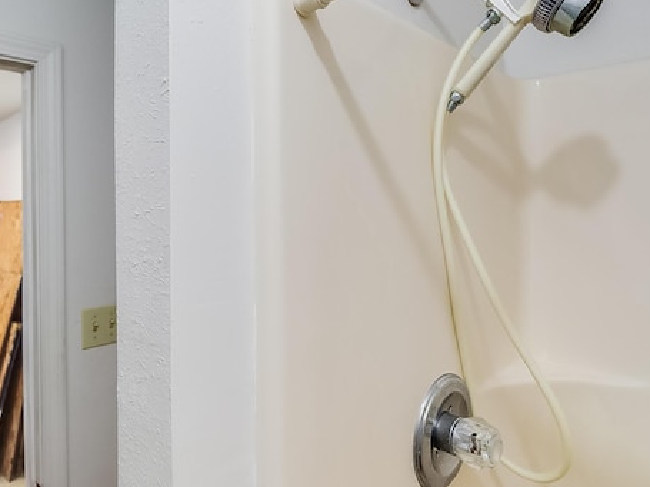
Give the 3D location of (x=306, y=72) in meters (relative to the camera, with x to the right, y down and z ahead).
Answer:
(-0.02, -0.20, 0.55)

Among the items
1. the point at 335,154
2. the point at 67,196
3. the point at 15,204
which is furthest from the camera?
the point at 15,204

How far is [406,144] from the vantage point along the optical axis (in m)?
0.73

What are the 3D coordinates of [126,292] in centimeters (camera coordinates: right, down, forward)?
(-22, 5, 49)

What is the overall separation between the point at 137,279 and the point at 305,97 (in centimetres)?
29

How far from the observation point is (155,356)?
46 centimetres

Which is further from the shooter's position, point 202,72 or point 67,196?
point 67,196

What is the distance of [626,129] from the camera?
0.99 meters

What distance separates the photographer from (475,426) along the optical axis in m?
0.71

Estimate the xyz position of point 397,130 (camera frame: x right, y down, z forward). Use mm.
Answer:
(111, -172, 710)

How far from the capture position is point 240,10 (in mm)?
518

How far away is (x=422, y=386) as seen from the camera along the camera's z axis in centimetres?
74

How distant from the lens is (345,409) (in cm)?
60

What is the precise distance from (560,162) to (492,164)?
0.70 ft

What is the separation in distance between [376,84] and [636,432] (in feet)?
2.80

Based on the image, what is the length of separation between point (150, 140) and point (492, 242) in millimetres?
755

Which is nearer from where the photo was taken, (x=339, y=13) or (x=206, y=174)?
(x=206, y=174)

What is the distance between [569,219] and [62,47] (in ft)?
4.32

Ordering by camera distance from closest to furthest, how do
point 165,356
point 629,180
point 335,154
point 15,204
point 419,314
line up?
point 165,356 < point 335,154 < point 419,314 < point 629,180 < point 15,204

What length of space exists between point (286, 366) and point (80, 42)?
1130 millimetres

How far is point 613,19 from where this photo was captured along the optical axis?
1.06m

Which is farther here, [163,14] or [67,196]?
[67,196]

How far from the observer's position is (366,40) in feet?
2.12
